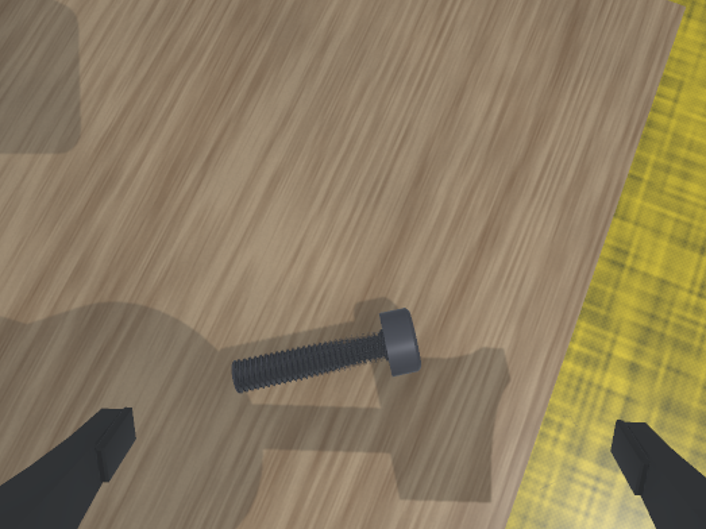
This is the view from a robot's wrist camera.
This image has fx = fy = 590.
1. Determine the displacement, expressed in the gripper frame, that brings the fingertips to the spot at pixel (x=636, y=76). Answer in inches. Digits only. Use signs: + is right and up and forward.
(+3.5, +2.8, +3.9)
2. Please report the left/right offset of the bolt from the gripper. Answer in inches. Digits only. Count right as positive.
-0.5
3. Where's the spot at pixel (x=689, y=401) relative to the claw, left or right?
right
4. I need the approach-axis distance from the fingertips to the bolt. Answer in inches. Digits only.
1.5
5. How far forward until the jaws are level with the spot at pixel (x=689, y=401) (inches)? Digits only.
1.7
